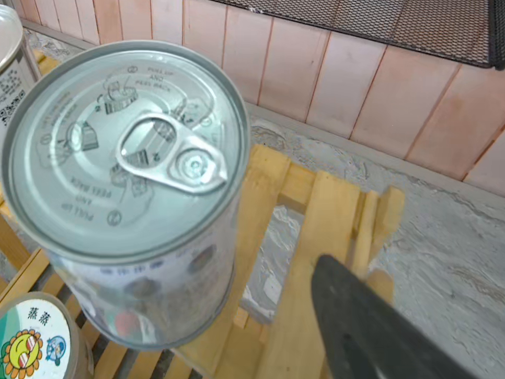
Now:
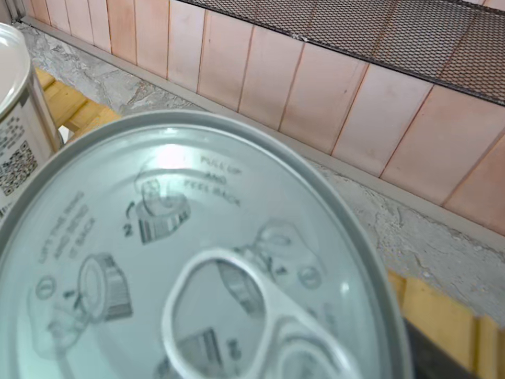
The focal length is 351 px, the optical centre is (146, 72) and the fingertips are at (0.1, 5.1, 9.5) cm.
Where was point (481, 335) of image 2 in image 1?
[366, 202]
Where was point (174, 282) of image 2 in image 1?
[125, 129]
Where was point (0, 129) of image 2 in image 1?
[3, 78]
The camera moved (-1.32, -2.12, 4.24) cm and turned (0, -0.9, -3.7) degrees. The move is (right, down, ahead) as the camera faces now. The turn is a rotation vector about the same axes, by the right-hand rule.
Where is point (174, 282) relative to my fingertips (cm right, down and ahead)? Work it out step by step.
In image 1: (125, 129)
Lens distortion: small
Without the rotation = (125, 129) rotated by (0, 0.9, 3.7) degrees = (127, 128)
Disparity in y = 128 - 282 = -154 px
Pixels from centre = 128 - 72 = 56 px
Depth = (focal length · move down - pixels from centre · move ahead) / disparity = (351 · (-2.12) - 56 · 4.24) / (-154) = (-744.12 - 237.44) / (-154) = -981.56 / (-154) = 6.4 cm
Right of the camera ≈ 0.5 cm
Down from the camera ≈ 3.6 cm
From the fingertips = (right, down, depth) - fingertips = (0.5, 3.6, 6.4) - (0.1, 5.1, 9.5) = (0.4, -1.5, -3.1) cm
Between the fingers? no
